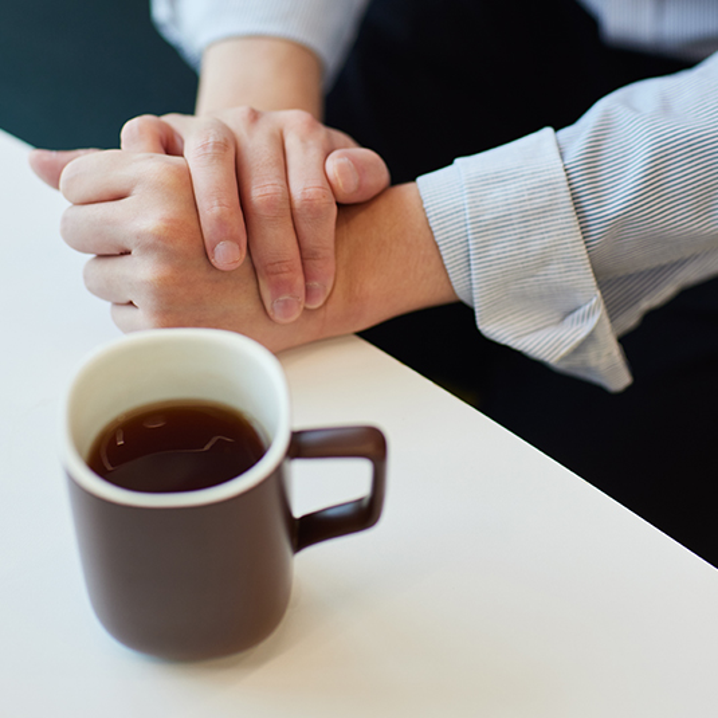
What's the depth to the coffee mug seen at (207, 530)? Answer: 36.9 cm.
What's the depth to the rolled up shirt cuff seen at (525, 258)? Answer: 56.4 cm.
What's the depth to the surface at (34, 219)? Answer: 59.9 cm.
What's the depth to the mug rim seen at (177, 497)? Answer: 36.0 cm.
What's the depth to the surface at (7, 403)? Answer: 50.2 cm.
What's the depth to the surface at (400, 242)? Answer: 57.8 cm.
